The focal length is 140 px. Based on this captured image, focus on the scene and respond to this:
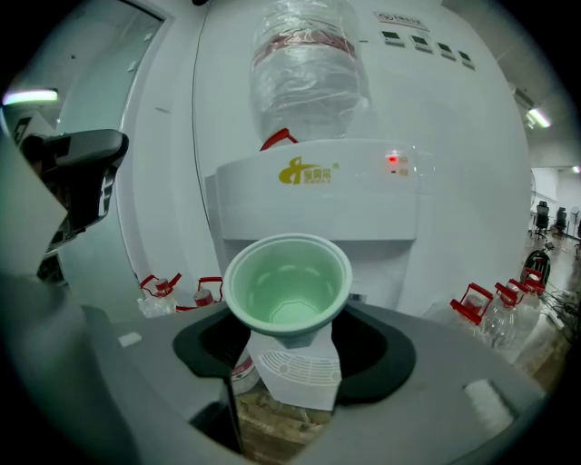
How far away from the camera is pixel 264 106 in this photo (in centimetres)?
18.2

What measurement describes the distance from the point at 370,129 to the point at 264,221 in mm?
207

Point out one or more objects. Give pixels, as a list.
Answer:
- white drip tray [295,368]
- big clear bottle [309,74]

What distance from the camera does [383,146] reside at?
0.11 m

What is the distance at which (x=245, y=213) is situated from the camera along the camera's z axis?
0.538 ft

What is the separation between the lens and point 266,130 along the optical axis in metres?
0.21

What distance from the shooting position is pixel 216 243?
19.9cm

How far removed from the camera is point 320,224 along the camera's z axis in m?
0.14

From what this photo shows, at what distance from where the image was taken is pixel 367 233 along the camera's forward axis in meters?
0.13

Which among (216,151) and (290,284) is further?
(216,151)

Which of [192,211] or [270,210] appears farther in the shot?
[192,211]

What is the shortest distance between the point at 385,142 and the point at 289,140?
14.6 cm

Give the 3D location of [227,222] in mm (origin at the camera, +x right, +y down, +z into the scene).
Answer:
(-85, -12, 176)

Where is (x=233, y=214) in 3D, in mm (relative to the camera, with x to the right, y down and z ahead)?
(-73, -21, 170)

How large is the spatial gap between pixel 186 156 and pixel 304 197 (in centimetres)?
73.0

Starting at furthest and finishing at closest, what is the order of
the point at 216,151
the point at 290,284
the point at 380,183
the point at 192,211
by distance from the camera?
the point at 192,211 > the point at 216,151 > the point at 380,183 > the point at 290,284

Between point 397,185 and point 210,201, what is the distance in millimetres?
237

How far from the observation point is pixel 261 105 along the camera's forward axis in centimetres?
18.4
